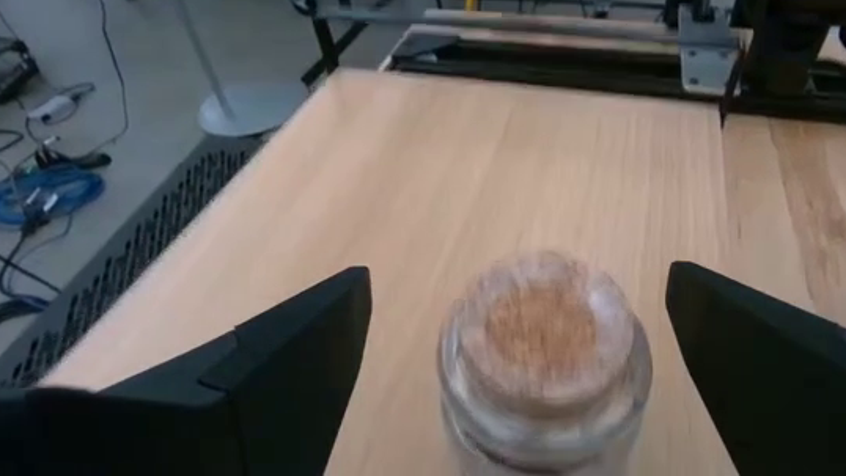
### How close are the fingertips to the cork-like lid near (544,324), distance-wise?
1.0 inches from the fingertips.

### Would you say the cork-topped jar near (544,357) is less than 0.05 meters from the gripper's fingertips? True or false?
true

